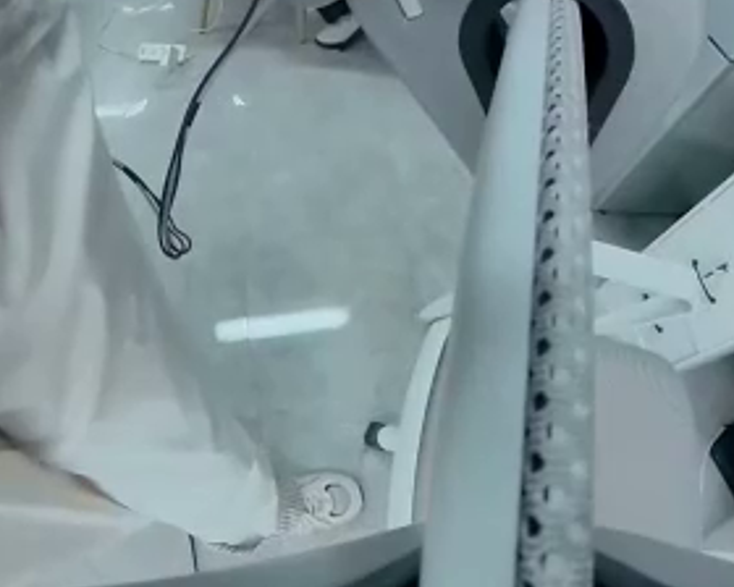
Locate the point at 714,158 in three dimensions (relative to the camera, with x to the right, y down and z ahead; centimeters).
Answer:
(108.0, -47.9, 92.2)

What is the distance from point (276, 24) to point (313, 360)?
1328 millimetres

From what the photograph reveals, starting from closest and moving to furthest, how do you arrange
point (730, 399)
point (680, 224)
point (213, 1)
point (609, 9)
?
1. point (609, 9)
2. point (680, 224)
3. point (730, 399)
4. point (213, 1)

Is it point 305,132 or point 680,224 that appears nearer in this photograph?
point 680,224

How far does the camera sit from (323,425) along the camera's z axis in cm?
83.7

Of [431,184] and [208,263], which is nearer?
[208,263]

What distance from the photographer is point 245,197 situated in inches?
42.41

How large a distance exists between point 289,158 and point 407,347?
638 mm

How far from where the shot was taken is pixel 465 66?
0.335 feet

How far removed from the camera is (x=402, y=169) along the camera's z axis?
1167 millimetres

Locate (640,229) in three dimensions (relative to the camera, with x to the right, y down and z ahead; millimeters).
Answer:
(971, -256, 1193)

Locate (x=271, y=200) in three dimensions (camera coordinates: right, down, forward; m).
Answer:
(-0.256, -0.242, 1.079)

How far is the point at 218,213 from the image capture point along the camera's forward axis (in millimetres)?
1050

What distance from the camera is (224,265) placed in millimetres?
985

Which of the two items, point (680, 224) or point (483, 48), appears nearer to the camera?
point (483, 48)

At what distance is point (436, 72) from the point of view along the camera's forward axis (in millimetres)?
107

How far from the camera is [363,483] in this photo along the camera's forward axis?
787mm

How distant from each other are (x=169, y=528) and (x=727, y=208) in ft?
4.373

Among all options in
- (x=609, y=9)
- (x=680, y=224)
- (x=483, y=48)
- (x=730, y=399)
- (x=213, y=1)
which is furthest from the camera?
(x=213, y=1)

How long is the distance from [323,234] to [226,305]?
29.1cm

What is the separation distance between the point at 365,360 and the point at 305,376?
136 millimetres

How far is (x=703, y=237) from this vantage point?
65.4 cm

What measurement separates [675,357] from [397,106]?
3.809ft
